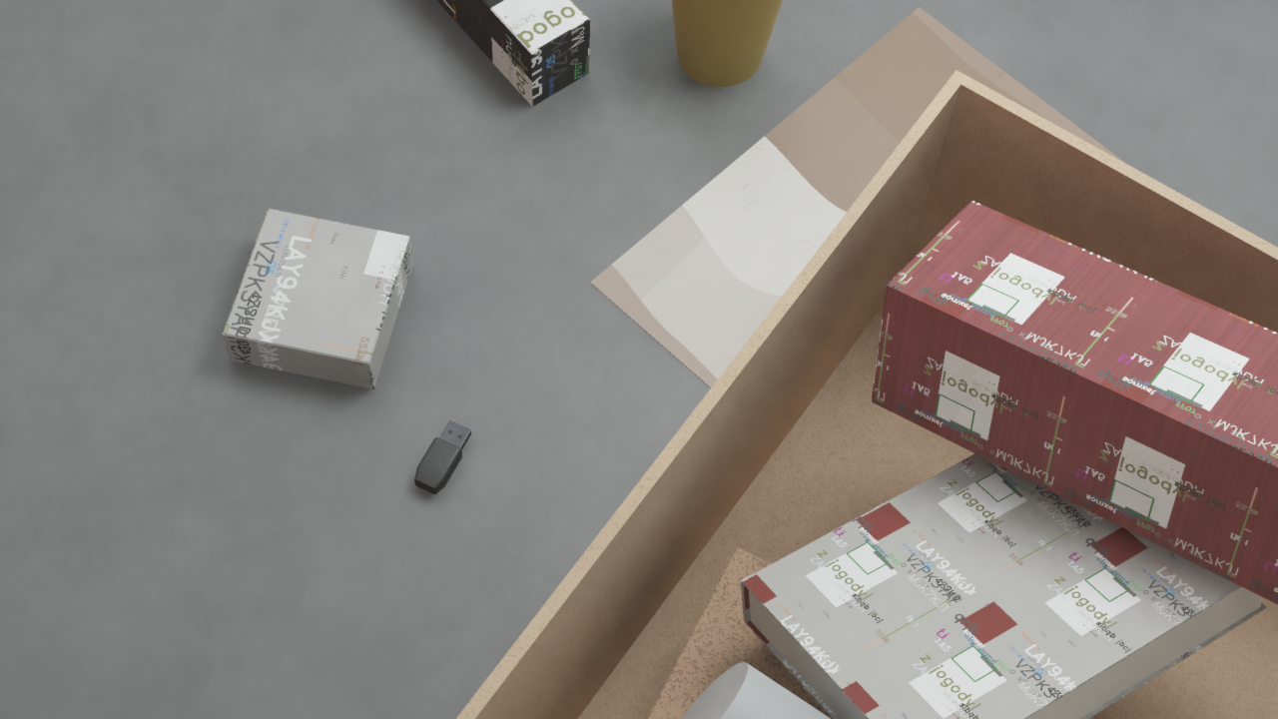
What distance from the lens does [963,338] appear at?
76.9 cm

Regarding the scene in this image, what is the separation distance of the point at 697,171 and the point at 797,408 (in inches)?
6.37

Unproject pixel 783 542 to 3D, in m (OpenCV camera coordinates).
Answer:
(0.069, 0.088, 0.913)

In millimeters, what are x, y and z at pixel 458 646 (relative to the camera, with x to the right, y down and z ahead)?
(-84, 133, 885)

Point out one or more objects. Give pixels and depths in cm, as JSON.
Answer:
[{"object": "book", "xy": [984, 605], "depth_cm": 75.7}]

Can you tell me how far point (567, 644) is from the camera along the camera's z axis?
0.762 meters

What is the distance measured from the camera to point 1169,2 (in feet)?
3.565

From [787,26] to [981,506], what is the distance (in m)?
0.372

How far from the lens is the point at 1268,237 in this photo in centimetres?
101.2

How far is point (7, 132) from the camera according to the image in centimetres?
101.4

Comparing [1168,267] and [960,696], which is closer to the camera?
[960,696]

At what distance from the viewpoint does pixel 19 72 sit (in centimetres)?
103.3

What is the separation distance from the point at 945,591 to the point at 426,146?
404 mm

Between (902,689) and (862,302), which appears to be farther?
(862,302)

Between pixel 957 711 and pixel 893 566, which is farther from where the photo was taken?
pixel 893 566

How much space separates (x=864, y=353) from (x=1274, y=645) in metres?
0.240

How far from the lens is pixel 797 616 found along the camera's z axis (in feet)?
2.499

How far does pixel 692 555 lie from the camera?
895mm
